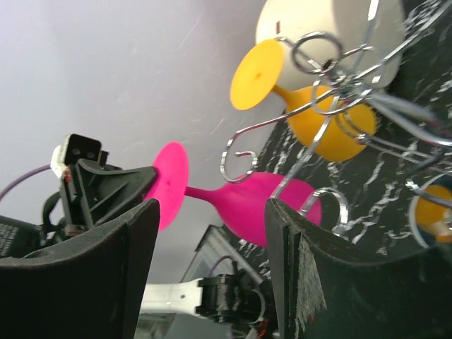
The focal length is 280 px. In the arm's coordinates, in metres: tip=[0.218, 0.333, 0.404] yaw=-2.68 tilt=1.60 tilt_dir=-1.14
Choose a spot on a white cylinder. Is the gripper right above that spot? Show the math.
White cylinder: pixel (291, 19)
Going straight down, the gripper lands: right of the picture
Gap right in the picture ≈ 0.041 m, after correcting for the viewing angle (in raw pixels, the point is left of the landing spot)
Gap up in the picture ≈ 0.415 m
Picture right, in the arm's axes = (cos(yaw), sin(yaw)) = (cos(-2.68), sin(-2.68)) = (-0.895, -0.445)
Picture up, in the arm's axes = (-sin(yaw), cos(yaw)) = (0.445, -0.895)
Move = gap right × picture right + gap up × picture up = 0.041 × (-0.895, -0.445) + 0.415 × (0.445, -0.895) = (0.148, -0.390) m
Target = tip + move = (0.218, 0.333) + (0.148, -0.390) = (0.366, -0.057) m
Length of the move = √(0.148² + (-0.390)²) = 0.417 m
Lined up (within 0.02 m)? 0.417 ≥ 0.02, so no
